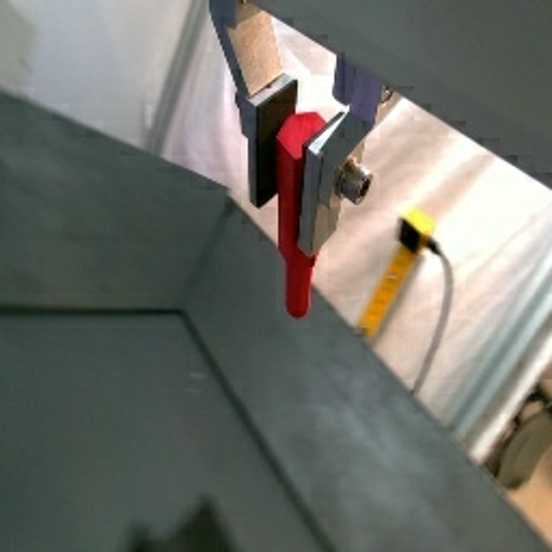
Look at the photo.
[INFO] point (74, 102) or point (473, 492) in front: point (473, 492)
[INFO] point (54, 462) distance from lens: 316 mm
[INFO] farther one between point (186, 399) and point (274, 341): point (274, 341)
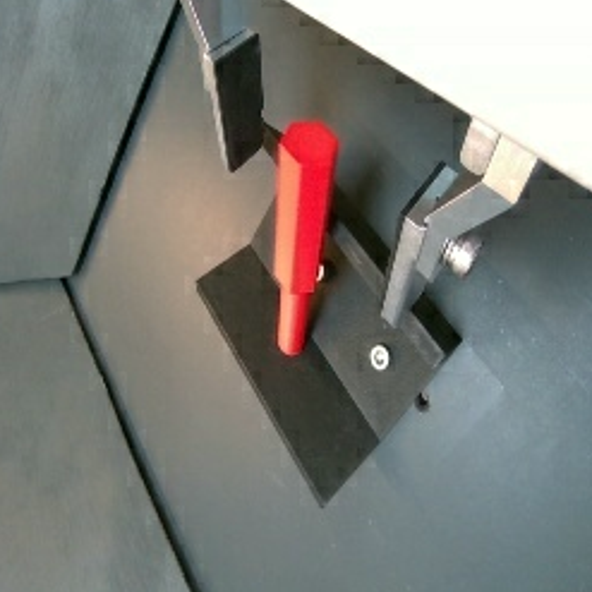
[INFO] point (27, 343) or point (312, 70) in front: point (312, 70)
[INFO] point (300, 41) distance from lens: 228 mm
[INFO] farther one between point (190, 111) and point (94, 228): point (94, 228)
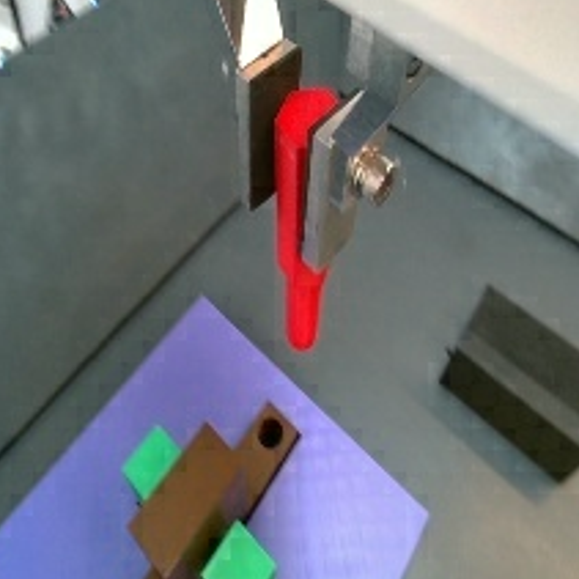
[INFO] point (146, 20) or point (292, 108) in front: point (292, 108)
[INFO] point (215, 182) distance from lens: 497 mm
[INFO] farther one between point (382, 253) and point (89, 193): point (382, 253)
